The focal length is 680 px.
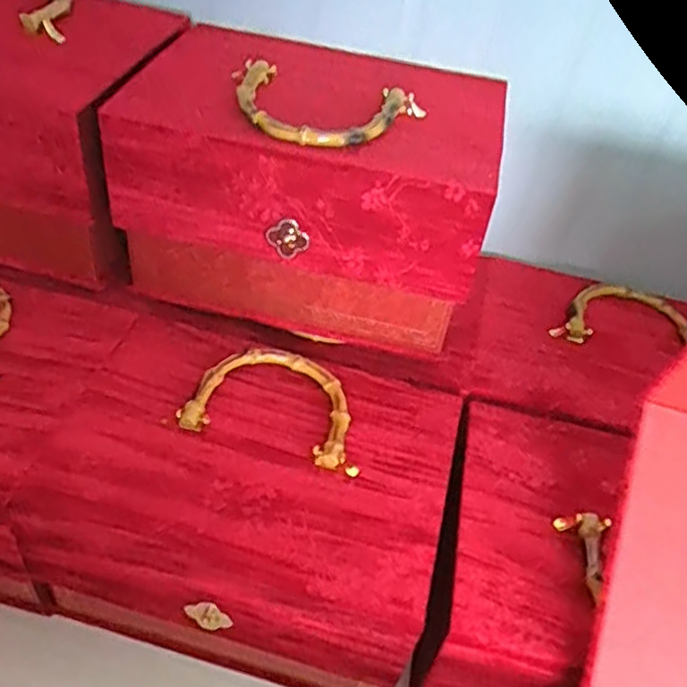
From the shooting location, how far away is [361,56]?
0.644m

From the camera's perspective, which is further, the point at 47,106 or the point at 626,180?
the point at 626,180

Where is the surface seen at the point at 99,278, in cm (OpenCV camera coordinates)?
(-22.5, -6.0, 63.3)

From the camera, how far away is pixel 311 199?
1.732ft

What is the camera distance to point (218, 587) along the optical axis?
1.580 feet

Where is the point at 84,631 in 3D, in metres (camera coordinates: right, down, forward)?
(-0.217, 0.242, 0.573)

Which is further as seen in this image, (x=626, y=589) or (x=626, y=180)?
(x=626, y=180)

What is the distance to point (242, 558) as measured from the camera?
0.470m

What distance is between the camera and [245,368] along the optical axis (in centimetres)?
58.3

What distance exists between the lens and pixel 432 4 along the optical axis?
2.080ft

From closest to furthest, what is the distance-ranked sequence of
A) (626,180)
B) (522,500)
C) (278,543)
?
(278,543) → (522,500) → (626,180)

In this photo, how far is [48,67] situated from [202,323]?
0.768 feet

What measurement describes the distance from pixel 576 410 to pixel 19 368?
47.9cm

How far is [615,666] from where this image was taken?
423mm

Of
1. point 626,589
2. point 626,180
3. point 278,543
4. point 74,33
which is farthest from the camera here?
point 626,180

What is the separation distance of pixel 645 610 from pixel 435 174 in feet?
1.072

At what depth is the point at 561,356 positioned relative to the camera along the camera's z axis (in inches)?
25.79

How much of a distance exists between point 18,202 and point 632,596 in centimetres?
54.0

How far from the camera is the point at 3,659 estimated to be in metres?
0.555

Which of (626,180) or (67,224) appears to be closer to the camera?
(67,224)

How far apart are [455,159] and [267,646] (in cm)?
39.6

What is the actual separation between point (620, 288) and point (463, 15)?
1.061ft

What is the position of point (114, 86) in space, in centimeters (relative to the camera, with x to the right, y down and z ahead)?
(-18.3, -20.6, 54.8)
